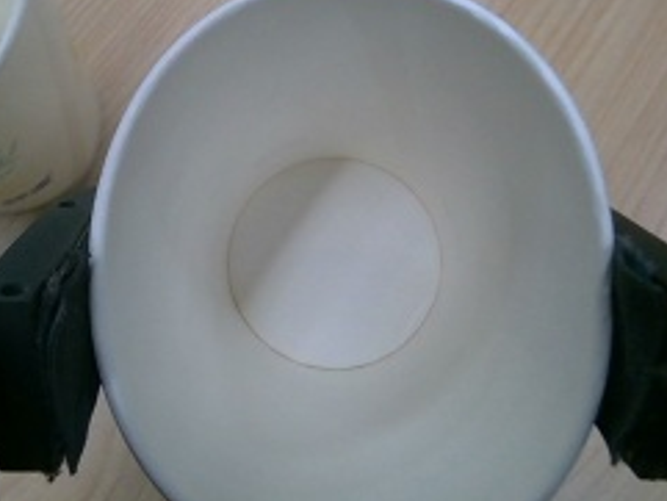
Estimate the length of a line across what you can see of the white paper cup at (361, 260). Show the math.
True size ~ 7.0 cm
Edge pixels: (95, 260), (607, 260)
Size in the image = 607 - 95 = 512 px
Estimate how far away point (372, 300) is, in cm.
13.9
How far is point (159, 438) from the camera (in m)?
0.081
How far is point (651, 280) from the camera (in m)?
0.073
